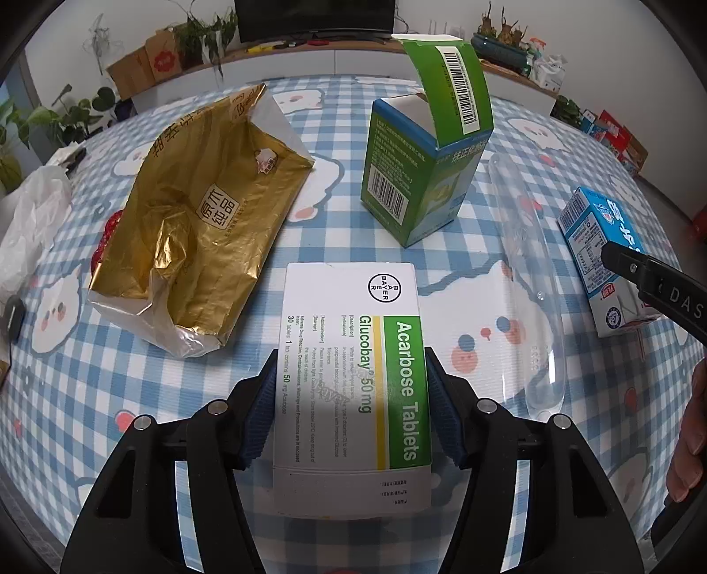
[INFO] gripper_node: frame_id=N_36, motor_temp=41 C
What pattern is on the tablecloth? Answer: Blue and white checks with cartoon animals
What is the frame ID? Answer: The frame ID is N_36.
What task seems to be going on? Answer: Gripping a medicine box
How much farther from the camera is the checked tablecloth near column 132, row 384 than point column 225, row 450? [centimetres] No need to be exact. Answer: That's about 5 cm.
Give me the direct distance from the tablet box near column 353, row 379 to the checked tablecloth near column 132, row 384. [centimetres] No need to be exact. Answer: roughly 13 cm
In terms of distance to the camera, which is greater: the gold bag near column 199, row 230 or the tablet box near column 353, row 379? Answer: The gold bag is the farther one.
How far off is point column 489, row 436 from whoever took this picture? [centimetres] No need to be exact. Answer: Looks like 6 cm.
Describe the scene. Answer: A black gripper is around a white and green medicine box above a table with a patterned cloth. A gold bag, an open green box, a clear plastic tube and a blue and white carton are also on the table. Plants and a dark screen are in the background.
